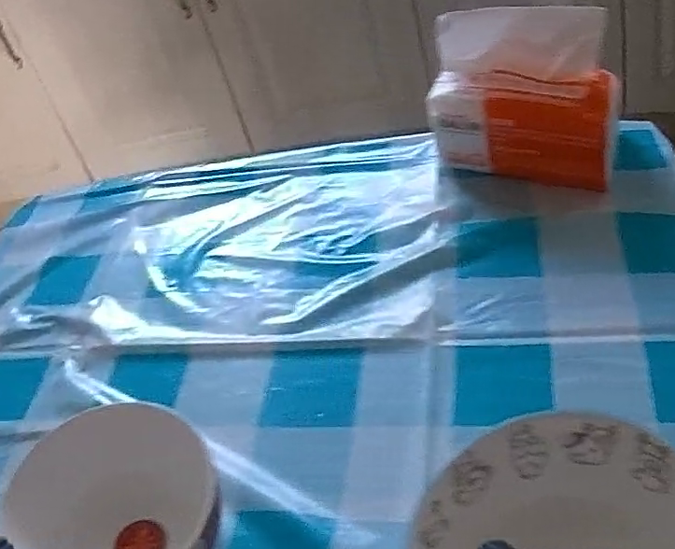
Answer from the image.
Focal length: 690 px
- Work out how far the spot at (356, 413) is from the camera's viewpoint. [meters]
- I'd estimate 0.348 m.
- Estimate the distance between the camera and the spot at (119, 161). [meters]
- The depth is 1.434 m.
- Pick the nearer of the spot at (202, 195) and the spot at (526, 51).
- The spot at (526, 51) is nearer.
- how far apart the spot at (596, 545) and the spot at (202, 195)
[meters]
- Looks like 0.384 m.
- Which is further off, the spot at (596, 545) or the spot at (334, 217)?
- The spot at (334, 217), I'd say.
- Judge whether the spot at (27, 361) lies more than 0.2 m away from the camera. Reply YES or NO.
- YES
